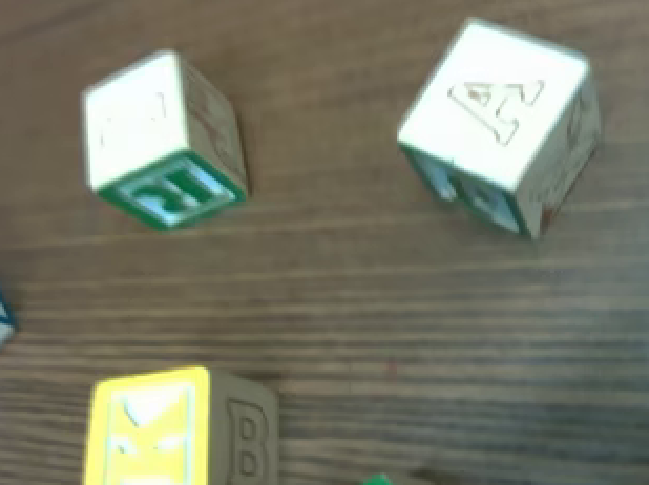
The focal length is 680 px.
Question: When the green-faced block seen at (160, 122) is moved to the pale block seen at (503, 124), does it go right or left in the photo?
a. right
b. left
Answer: a.

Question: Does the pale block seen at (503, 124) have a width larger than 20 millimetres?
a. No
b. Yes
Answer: b.

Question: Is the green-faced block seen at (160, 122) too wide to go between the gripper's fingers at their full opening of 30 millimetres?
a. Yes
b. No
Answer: a.

